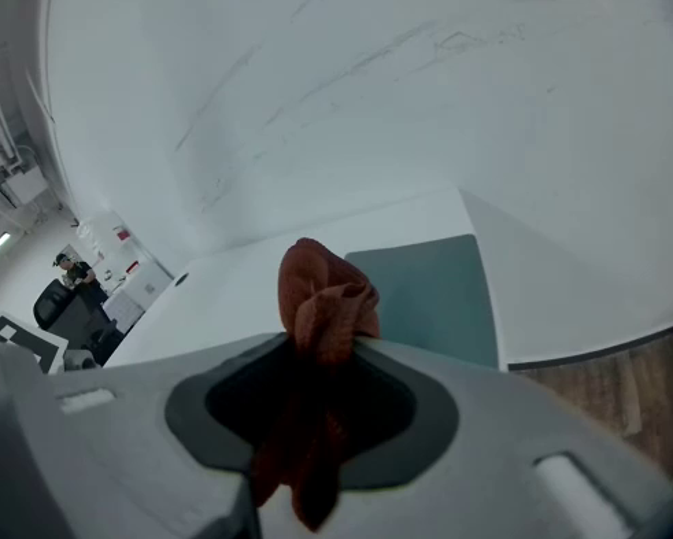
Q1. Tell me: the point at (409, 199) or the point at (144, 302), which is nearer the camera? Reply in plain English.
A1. The point at (409, 199), by the look of it.

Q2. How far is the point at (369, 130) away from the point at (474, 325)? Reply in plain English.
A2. It's about 260 millimetres.

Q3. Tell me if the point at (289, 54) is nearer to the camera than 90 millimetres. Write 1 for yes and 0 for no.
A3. 0

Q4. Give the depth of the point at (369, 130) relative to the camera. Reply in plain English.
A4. 248 millimetres.

